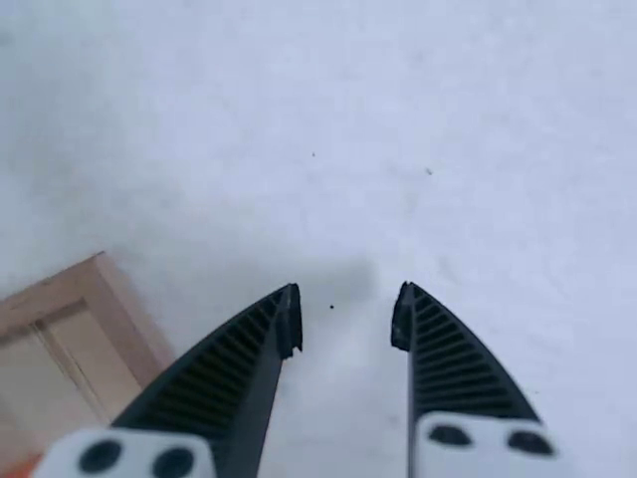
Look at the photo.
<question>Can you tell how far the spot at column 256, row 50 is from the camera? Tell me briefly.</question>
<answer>Around 123mm.</answer>
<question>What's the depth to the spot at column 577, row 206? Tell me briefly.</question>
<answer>Roughly 131mm from the viewpoint.</answer>
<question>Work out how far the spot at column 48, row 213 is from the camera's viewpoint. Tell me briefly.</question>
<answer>138mm.</answer>
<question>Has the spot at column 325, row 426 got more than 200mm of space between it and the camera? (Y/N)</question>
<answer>N.</answer>
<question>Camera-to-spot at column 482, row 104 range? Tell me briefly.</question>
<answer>Roughly 124mm.</answer>
